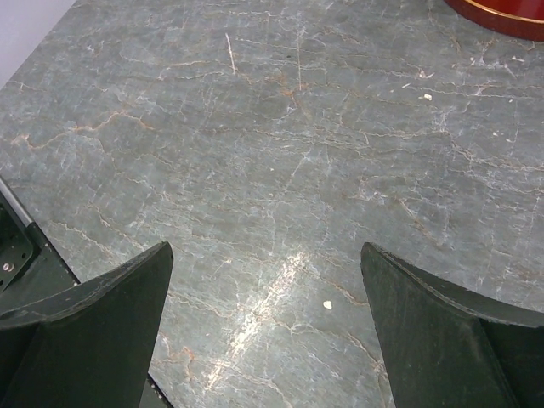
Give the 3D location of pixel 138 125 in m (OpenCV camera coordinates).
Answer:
(-0.163, -0.098, 0.410)

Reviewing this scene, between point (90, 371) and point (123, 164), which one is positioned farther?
point (123, 164)

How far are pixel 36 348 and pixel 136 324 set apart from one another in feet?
0.158

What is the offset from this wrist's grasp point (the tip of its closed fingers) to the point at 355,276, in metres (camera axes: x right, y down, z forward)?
(0.070, 0.037, 0.118)

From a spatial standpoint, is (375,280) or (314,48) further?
(314,48)

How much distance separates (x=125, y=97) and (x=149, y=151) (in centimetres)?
10.6

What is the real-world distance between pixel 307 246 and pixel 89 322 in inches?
8.68

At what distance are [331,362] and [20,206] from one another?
43.5cm

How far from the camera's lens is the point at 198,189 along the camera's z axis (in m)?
0.347

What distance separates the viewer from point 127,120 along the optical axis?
1.377 ft

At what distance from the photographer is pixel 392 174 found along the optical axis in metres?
0.284

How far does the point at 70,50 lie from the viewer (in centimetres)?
52.1

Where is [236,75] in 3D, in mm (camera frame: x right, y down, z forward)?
(-39, -150, 382)

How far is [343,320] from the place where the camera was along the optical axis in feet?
0.849

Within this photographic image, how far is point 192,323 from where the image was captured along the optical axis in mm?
300

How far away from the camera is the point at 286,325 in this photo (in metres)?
0.272

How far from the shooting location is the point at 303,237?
0.958 ft

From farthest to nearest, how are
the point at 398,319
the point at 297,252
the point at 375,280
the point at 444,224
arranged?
the point at 297,252 → the point at 444,224 → the point at 375,280 → the point at 398,319

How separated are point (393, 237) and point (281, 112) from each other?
169 millimetres

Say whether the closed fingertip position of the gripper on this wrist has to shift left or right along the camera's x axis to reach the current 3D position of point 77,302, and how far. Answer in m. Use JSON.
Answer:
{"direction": "left", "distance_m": 0.048}

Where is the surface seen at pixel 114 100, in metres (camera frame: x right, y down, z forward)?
(-0.209, -0.139, 0.442)

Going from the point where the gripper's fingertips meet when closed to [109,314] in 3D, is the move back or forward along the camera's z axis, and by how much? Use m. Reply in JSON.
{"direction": "back", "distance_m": 0.057}

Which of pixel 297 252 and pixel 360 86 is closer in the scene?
pixel 297 252

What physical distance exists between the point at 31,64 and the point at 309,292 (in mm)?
593

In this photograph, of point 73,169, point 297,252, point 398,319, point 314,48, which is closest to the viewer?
point 398,319

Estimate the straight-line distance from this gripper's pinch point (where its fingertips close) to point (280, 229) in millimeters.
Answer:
153

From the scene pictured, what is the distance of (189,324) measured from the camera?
301 mm
